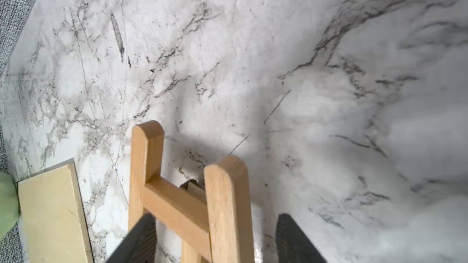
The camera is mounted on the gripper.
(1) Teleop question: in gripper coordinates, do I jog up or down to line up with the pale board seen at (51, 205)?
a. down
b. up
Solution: a
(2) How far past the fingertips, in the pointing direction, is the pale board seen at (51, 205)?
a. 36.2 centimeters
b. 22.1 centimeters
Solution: b
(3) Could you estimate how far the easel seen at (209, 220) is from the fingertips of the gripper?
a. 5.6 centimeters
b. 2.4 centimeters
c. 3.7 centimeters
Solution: b
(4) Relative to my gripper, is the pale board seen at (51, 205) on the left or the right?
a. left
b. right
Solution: a
